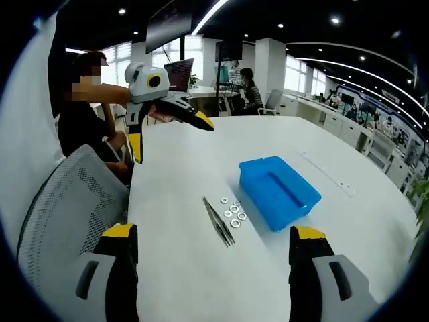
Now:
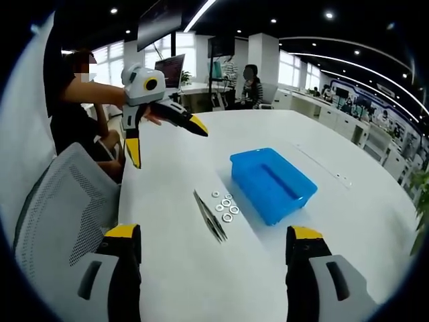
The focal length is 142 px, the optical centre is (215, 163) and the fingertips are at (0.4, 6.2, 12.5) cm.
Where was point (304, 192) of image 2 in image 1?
[309, 200]
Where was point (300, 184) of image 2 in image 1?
[305, 192]
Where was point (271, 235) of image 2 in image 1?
[276, 240]
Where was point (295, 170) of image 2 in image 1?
[301, 179]
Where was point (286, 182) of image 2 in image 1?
[292, 190]
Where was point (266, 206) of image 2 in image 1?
[272, 213]
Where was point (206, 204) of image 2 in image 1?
[216, 210]
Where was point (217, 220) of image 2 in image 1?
[225, 226]
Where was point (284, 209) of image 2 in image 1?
[289, 216]
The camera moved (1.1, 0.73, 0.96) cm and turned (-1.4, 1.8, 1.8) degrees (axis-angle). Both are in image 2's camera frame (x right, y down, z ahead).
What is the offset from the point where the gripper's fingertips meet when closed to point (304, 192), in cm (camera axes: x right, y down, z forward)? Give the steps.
Match in image 1: (309, 200)
Lens distortion: too large to triangulate
Depth by eye ≈ 25.4 cm
Right of the camera ≈ 18.9 cm
Down from the camera ≈ 6.1 cm
From the fingertips = (right, down, depth) - fingertips = (18.9, 6.1, 25.4) - (0.4, 6.2, 12.5) = (18.5, -0.1, 12.9) cm
Would closing now pinch that exact spot? no
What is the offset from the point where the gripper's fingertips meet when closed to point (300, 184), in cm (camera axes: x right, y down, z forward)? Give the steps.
Match in image 1: (305, 192)
Lens distortion: too large to triangulate
Depth by eye ≈ 26.4 cm
Right of the camera ≈ 18.3 cm
Down from the camera ≈ 4.4 cm
From the fingertips = (right, down, depth) - fingertips = (18.3, 4.4, 26.4) - (0.4, 6.2, 12.5) = (17.9, -1.8, 13.9) cm
Would closing now pinch that exact spot? no
